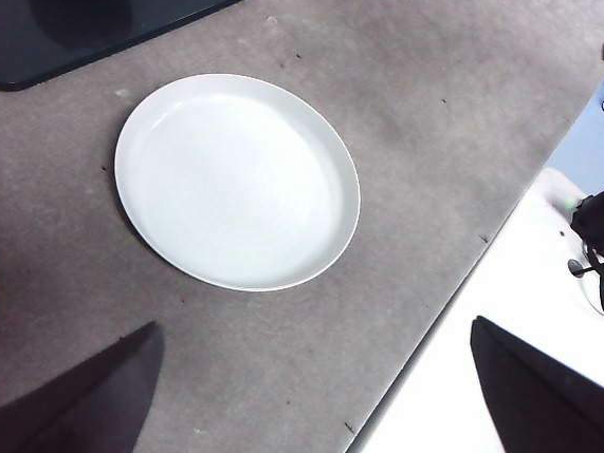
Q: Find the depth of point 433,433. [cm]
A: 35.0 cm from the camera.
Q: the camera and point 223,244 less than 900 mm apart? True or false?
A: true
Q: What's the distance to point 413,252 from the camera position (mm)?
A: The camera is 412 mm from point 413,252.
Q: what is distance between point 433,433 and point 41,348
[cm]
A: Around 26.6 cm.
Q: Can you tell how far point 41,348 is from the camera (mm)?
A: Looks like 286 mm.
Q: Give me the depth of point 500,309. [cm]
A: Depth: 42.1 cm.
